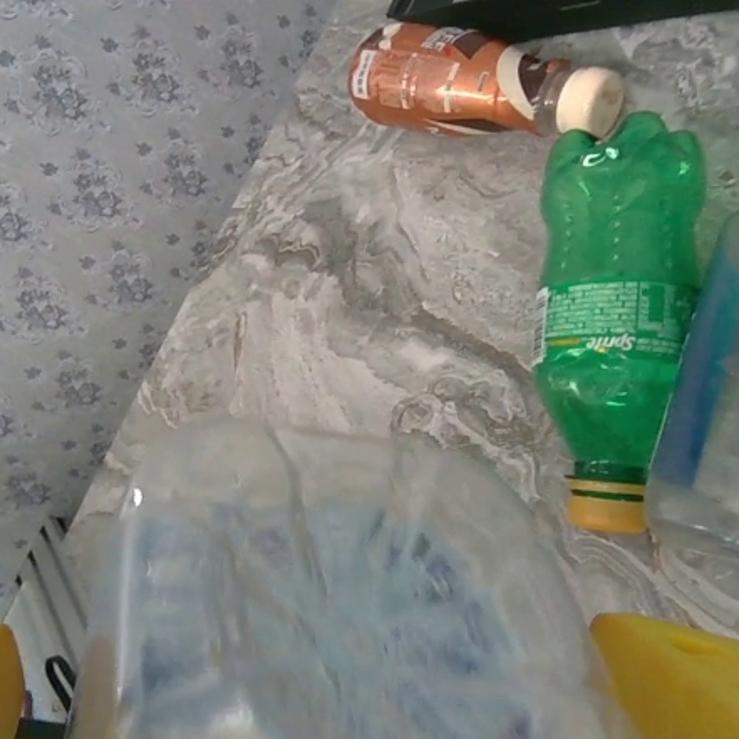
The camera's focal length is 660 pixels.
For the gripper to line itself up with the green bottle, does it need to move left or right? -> Right.
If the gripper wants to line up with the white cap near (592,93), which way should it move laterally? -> Right.
